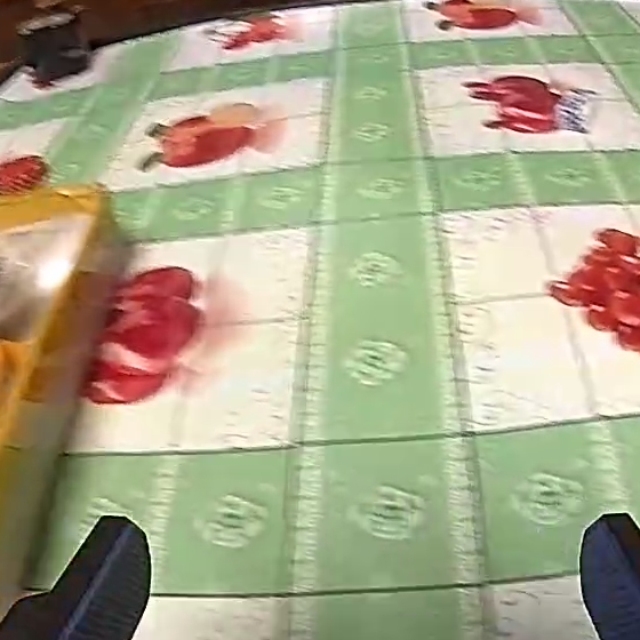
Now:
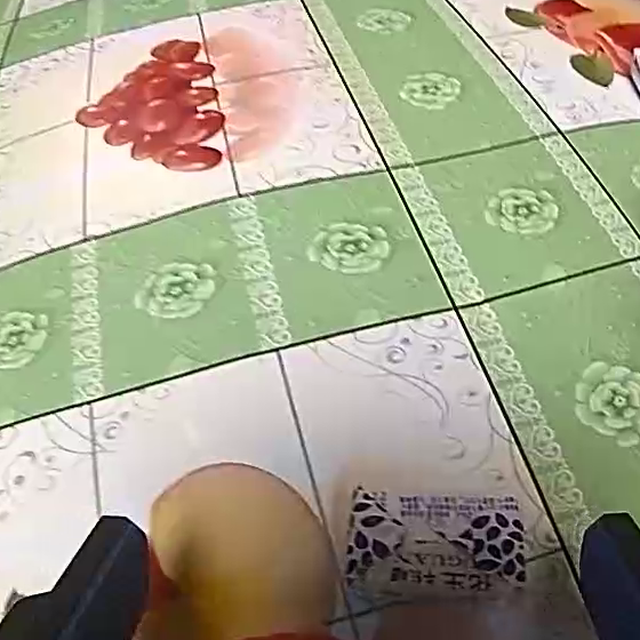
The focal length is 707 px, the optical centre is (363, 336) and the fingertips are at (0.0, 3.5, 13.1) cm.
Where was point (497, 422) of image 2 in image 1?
out of view
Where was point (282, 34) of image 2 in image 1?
out of view
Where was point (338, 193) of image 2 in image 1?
out of view
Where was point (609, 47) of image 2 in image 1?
out of view
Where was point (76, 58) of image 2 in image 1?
[521, 224]
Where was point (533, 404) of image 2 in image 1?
out of view
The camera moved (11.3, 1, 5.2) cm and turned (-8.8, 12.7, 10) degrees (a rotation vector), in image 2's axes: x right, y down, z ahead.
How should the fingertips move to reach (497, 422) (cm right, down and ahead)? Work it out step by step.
In image 1: out of view, so can't triangulate
Depth ≈ 15.9 cm
Right of the camera = (x − centre x) × depth ÷ focal length = (497 − 363) × 15.9 ÷ 707 = 3.0 cm
Down from the camera = (y − centre y) × depth ÷ focal length = (422 − 336) × 15.9 ÷ 707 = 1.9 cm
From the fingertips = (right, down, depth) − fingertips = (3.0, 1.9, 15.9) − (0.0, 3.5, 13.1) = (3.0, -1.6, 2.8) cm
Is that point where the fingertips would close? no
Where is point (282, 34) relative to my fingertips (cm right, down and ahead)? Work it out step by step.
In image 1: out of view, so can't triangulate
Depth ≈ 27.0 cm
Right of the camera ≈ -3.3 cm
Down from the camera ≈ -12.4 cm
From the fingertips = (right, down, depth) − fingertips = (-3.3, -12.4, 27.0) − (0.0, 3.5, 13.1) = (-3.3, -15.9, 13.9) cm
Is that point where the fingertips would close? no
